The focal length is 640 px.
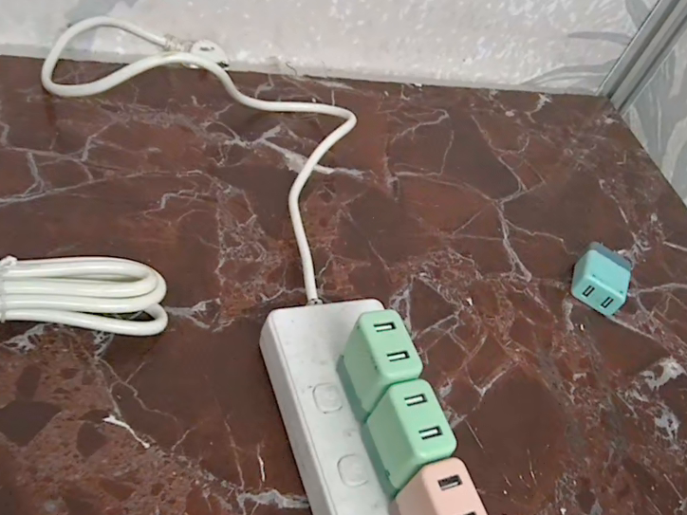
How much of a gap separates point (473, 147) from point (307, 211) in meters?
0.205

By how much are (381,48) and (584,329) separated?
1.060ft

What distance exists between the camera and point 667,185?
691 mm

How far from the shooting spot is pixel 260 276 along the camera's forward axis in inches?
17.17

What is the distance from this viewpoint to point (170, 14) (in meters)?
0.552

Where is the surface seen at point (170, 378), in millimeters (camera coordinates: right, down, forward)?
(-98, 66, 369)

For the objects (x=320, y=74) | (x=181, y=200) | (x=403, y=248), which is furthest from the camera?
(x=320, y=74)

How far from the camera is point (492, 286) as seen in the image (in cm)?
50.3

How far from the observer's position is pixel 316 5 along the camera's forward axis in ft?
1.943

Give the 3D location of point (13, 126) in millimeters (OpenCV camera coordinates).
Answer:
(-214, -77, 449)

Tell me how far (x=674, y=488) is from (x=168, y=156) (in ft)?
1.405

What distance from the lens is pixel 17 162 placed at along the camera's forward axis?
43.2 cm

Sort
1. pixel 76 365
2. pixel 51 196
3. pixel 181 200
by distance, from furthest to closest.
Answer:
pixel 181 200 > pixel 51 196 > pixel 76 365

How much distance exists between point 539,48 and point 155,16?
411 millimetres

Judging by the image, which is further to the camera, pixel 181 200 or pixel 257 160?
pixel 257 160

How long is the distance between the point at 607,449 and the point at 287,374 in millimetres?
244

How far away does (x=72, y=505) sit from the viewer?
311 mm

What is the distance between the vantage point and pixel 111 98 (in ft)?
1.624

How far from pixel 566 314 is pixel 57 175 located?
0.384 meters

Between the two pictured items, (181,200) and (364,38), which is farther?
(364,38)

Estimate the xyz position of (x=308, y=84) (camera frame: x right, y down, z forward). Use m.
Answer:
(-0.028, -0.139, 0.588)

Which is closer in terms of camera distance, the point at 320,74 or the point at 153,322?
the point at 153,322

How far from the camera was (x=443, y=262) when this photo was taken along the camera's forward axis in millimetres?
503
